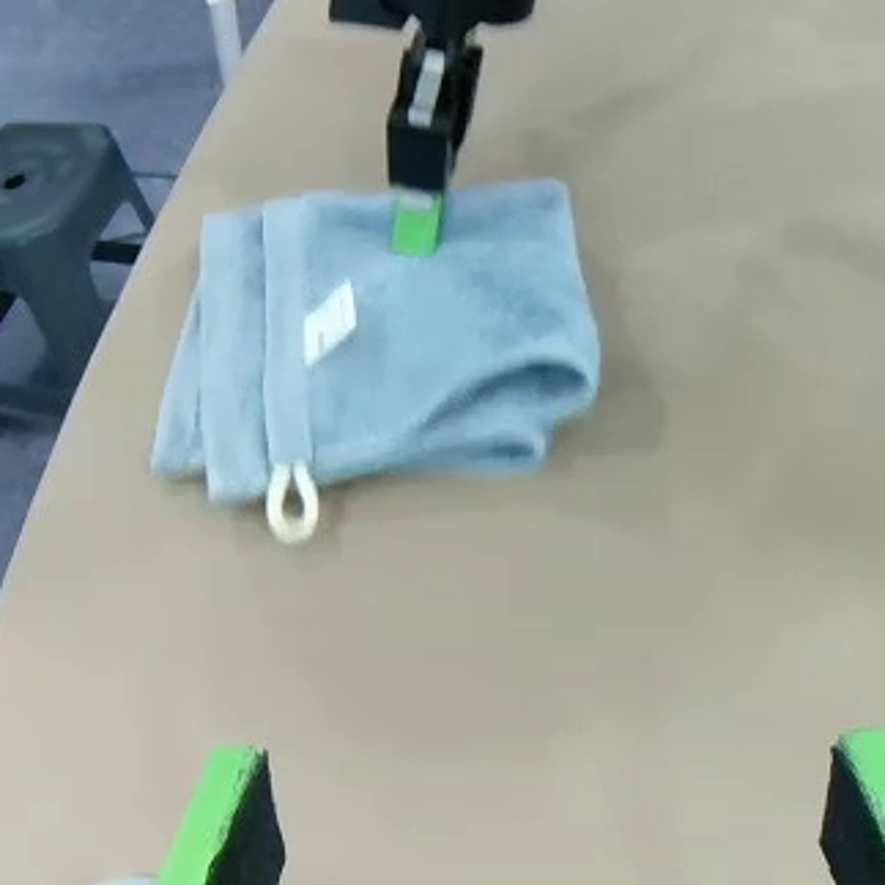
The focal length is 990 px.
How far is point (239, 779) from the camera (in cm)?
12.0
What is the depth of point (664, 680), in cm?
38.7
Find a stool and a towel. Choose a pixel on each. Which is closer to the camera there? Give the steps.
Stool: at (15, 226), depth ~ 117.2 cm
Towel: at (338, 357), depth ~ 44.3 cm
Compare the depths: 44.3 < 117.2
Answer: towel
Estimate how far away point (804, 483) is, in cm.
44.2
